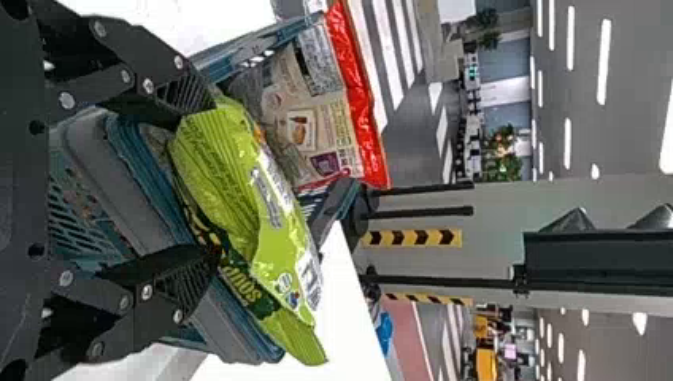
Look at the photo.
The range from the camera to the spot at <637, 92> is 4.12 m.
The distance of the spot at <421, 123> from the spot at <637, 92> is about 2.71 m.
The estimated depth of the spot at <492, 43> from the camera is 13.32 m.
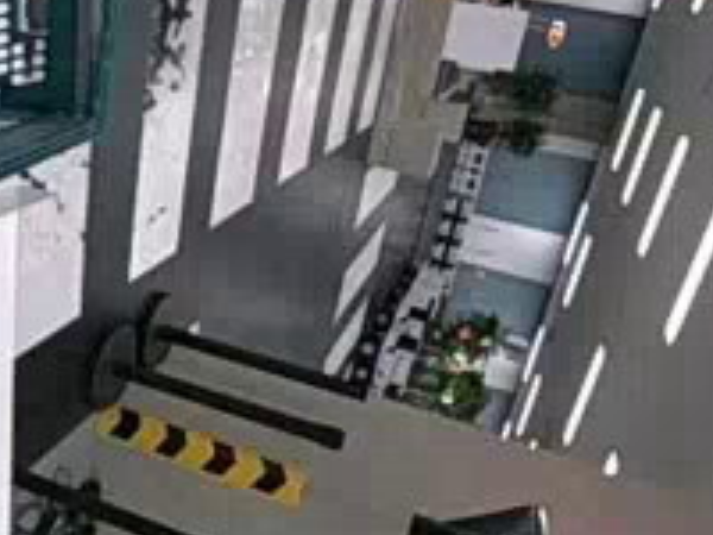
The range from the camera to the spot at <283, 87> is 3.87 m.
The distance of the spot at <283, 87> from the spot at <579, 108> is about 12.26 m.
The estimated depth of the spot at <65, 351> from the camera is 2.37 m.
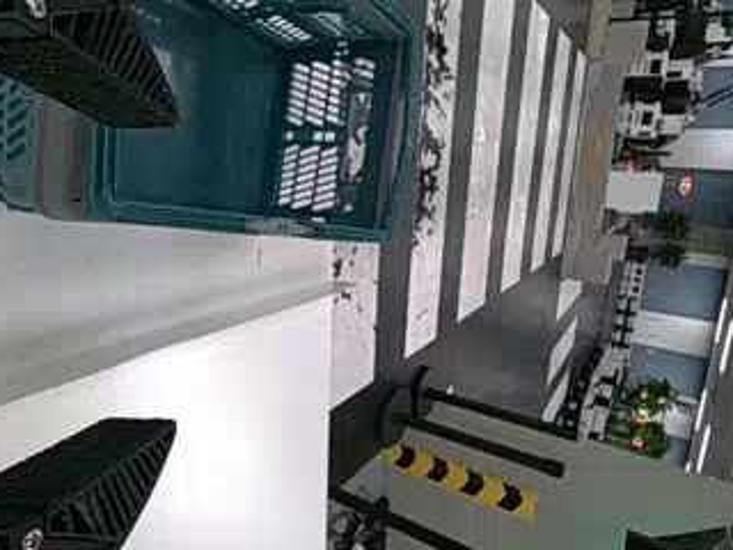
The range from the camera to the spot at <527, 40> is 3.64 m.
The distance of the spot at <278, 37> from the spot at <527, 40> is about 3.71 m.
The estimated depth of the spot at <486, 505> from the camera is 2.52 m.
